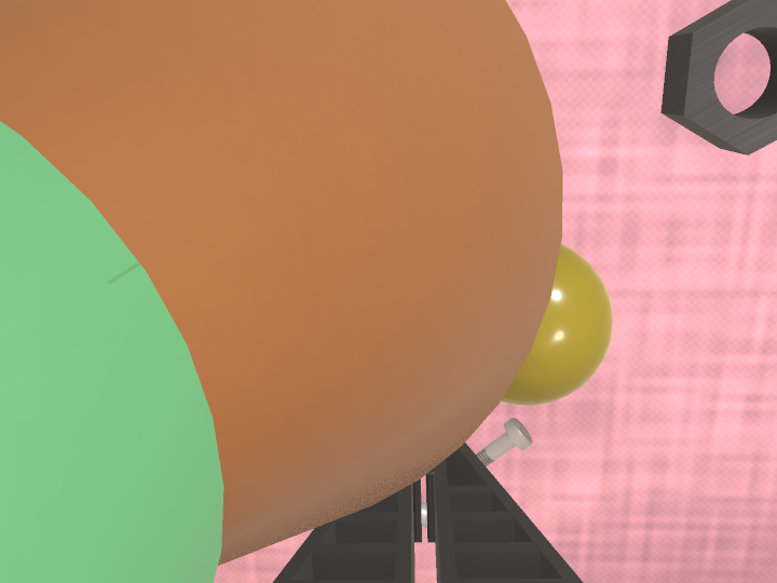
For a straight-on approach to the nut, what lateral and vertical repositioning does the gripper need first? Right by 6.3 cm, then up by 7.6 cm
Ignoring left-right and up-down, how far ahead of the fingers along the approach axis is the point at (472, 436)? 6.0 cm
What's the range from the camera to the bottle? 3.1 cm
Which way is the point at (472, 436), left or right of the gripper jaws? Right
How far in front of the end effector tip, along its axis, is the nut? 4.2 cm
